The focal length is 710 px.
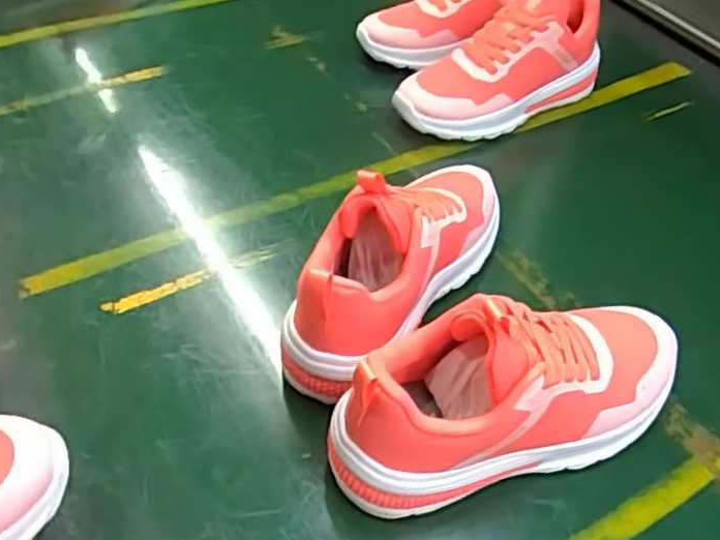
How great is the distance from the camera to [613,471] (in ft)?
1.466

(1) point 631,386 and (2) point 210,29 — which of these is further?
(2) point 210,29

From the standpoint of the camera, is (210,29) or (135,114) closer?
(135,114)

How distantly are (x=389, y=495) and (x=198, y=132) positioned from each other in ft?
1.333

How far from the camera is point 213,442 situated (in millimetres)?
451

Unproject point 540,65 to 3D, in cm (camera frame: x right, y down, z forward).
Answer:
(16.9, -19.1, 66.1)

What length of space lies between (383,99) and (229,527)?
0.455 metres

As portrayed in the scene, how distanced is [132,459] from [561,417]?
0.259 meters

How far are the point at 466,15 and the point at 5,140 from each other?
450 millimetres

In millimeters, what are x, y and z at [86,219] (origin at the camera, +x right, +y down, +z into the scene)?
(-220, -40, 583)

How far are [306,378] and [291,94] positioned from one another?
0.361 meters

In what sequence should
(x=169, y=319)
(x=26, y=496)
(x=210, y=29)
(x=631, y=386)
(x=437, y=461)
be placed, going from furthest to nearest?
(x=210, y=29) → (x=169, y=319) → (x=631, y=386) → (x=437, y=461) → (x=26, y=496)

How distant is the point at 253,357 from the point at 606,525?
25.1 cm

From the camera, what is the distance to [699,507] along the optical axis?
17.02 inches

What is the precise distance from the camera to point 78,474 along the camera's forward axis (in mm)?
428

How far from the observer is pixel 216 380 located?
1.589 ft

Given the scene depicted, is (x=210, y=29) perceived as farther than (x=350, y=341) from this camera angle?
Yes

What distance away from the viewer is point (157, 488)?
428 millimetres

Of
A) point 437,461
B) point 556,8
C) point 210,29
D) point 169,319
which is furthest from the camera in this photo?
point 210,29

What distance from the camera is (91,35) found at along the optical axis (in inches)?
30.06

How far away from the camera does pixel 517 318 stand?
404 mm

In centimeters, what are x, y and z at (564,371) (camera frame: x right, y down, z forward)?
(11.5, 5.7, 39.8)

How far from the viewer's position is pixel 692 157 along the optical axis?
71.0 cm
